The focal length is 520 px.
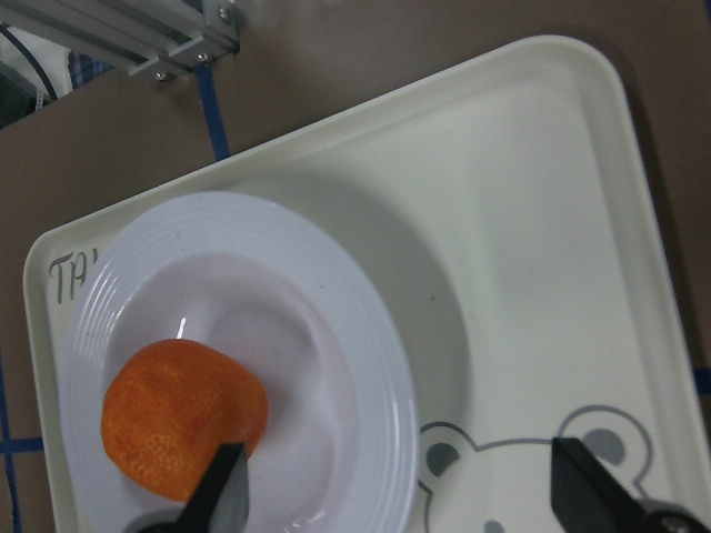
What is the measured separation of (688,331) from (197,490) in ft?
0.61

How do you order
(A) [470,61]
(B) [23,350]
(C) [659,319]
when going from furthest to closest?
(B) [23,350], (A) [470,61], (C) [659,319]

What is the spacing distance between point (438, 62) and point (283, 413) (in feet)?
0.63

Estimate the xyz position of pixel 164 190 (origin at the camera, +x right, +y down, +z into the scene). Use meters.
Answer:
(-0.115, -0.045, 0.308)

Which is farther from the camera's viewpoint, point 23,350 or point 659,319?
point 23,350

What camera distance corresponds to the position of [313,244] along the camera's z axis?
240 mm

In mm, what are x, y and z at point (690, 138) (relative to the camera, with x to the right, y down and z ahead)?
(128, -50, 198)

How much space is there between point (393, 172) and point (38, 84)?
0.40 meters

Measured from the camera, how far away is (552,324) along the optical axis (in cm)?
21.7

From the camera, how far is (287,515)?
274mm

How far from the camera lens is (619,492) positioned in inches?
4.48

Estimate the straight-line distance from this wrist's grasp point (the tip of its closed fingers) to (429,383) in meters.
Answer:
0.08

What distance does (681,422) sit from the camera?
19.7cm

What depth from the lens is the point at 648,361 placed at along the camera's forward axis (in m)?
0.20

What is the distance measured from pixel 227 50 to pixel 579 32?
185mm

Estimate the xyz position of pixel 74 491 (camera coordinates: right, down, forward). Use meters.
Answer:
(-0.190, 0.151, 0.346)

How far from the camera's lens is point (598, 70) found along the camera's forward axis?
0.21 m

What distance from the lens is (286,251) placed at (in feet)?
0.81

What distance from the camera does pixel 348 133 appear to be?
0.26 metres

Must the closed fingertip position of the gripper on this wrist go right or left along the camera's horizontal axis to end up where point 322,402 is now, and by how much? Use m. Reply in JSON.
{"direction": "left", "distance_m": 0.030}

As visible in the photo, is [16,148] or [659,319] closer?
[659,319]

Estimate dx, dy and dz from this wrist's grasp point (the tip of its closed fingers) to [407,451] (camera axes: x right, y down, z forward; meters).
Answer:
(0.010, 0.024, 0.067)

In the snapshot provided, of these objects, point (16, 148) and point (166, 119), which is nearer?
point (166, 119)

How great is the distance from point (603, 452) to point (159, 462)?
0.19m

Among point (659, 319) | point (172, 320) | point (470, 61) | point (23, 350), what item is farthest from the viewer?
point (23, 350)

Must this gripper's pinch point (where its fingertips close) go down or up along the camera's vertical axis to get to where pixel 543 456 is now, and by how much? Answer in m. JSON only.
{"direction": "down", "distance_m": 0.023}

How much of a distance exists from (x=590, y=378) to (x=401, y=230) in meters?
0.10
